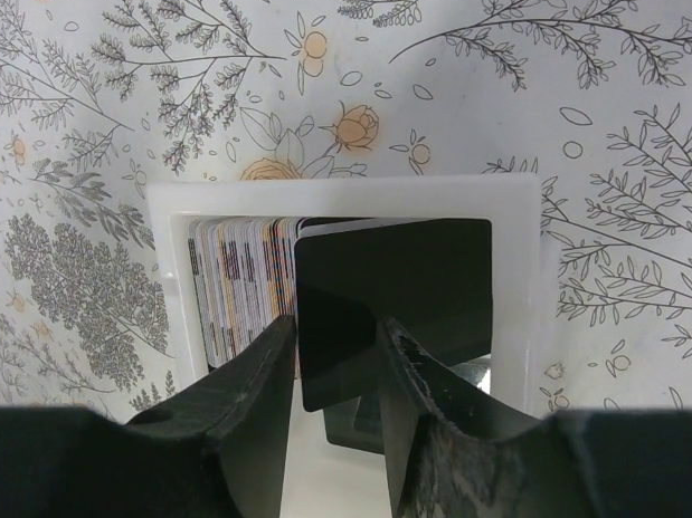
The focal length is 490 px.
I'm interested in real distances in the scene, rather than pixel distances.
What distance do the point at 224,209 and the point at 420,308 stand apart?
0.219 ft

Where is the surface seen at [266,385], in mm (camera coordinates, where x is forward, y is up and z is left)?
(91, -24, 15)

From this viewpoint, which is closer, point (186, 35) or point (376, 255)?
point (376, 255)

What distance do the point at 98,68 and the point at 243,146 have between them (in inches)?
3.94

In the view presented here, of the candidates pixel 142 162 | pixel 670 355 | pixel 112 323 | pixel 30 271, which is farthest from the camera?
pixel 30 271

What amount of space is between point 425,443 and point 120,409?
1.065 ft

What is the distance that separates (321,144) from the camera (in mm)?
212

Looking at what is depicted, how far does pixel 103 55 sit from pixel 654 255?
0.889ft

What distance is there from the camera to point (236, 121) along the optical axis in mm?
227

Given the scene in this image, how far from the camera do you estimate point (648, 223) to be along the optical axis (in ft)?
0.547

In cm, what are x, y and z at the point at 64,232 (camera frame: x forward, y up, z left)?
(30.5, 1.7, 18.0)

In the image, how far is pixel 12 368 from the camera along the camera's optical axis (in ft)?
1.237

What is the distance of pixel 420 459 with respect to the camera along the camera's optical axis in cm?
6.5

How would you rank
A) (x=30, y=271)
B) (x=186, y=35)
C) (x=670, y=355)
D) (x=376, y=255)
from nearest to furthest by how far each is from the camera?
1. (x=376, y=255)
2. (x=670, y=355)
3. (x=186, y=35)
4. (x=30, y=271)

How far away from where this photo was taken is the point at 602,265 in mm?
176

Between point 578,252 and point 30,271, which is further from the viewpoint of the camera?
point 30,271

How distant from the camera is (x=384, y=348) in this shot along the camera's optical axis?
0.374 feet

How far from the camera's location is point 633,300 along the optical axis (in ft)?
0.574

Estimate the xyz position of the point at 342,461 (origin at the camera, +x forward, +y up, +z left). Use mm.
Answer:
(243, -103, 2)

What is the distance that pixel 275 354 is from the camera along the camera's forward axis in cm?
10.6

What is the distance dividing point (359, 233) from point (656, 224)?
109 millimetres

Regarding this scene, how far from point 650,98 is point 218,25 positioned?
176 mm
